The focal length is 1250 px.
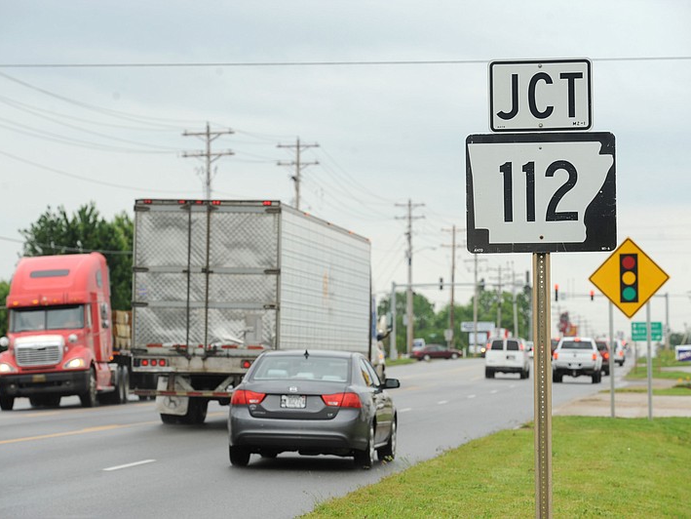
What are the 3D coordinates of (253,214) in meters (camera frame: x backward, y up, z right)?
(-23.30, 0.84, -1.70)

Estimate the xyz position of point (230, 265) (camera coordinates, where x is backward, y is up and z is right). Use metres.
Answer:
(-23.39, -0.12, -2.15)

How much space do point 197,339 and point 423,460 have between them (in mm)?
7578

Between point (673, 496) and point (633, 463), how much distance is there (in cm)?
291

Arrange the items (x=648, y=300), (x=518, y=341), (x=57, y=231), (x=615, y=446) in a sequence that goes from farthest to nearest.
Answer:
(x=57, y=231)
(x=518, y=341)
(x=648, y=300)
(x=615, y=446)

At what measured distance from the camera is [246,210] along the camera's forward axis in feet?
76.5

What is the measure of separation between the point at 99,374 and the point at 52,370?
149cm

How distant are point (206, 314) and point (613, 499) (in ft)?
40.2

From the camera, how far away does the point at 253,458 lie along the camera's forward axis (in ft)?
58.4

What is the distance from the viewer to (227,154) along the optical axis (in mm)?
65318

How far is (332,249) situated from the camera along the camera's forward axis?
27983 mm

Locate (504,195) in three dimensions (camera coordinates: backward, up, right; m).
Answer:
(-6.58, 0.33, 0.83)

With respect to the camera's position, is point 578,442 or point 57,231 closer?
point 578,442

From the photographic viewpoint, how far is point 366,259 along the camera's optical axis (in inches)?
1255

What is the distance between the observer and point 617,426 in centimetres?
2379

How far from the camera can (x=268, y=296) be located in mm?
23268

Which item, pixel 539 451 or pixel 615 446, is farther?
pixel 615 446

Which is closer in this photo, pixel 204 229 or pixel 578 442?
pixel 578 442

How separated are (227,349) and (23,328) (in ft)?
35.9

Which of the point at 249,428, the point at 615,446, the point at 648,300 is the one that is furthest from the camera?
the point at 648,300

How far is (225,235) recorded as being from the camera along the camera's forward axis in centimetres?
2335

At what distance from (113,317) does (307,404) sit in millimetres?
21172

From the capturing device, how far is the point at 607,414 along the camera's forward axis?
1143 inches
